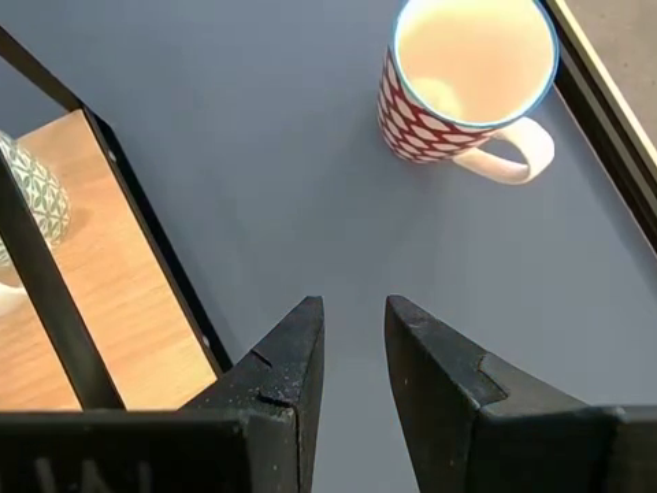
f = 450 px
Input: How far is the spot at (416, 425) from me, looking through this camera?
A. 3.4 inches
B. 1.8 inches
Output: A
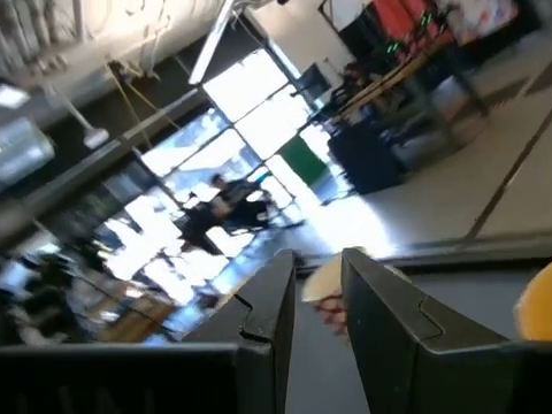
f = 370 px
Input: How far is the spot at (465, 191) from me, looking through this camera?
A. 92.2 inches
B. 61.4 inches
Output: A
